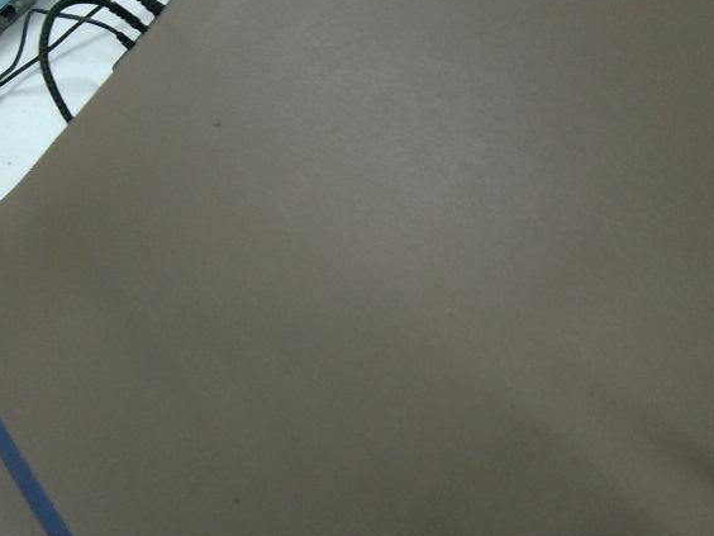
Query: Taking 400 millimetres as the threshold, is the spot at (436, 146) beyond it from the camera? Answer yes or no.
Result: no
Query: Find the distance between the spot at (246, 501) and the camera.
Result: The depth of the spot at (246, 501) is 241 millimetres.
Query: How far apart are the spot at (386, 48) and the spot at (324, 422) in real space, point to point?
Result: Measured point to point, the spot at (386, 48) and the spot at (324, 422) are 172 millimetres apart.
